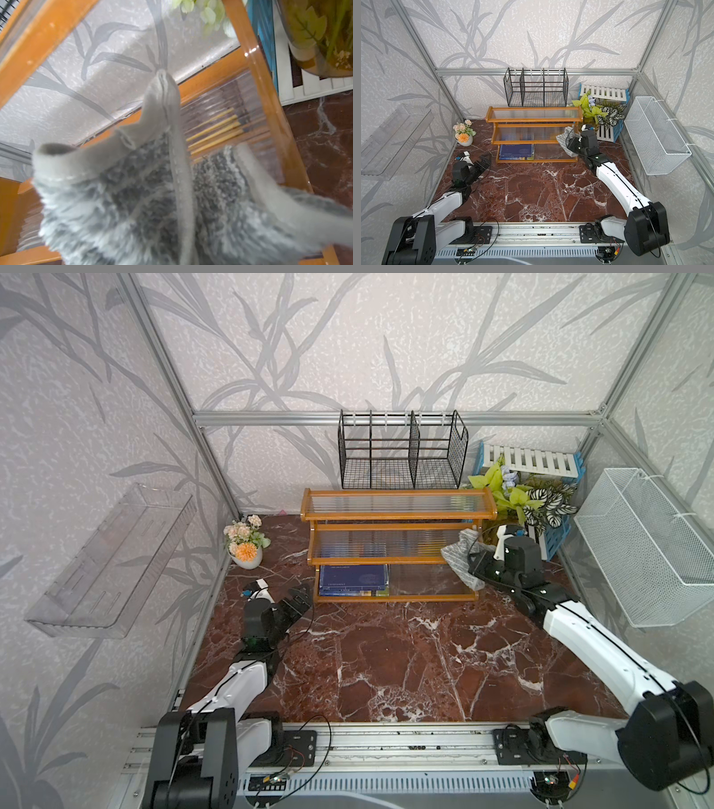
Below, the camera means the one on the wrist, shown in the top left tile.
the frame post near (267, 101) depth (from camera) - 14.1cm.
closest to lens, the surface at (221, 74) or the surface at (137, 9) - The surface at (221, 74).
camera depth of the surface at (165, 37) - 45.8cm.
measured depth of the surface at (34, 62) - 8.3cm.
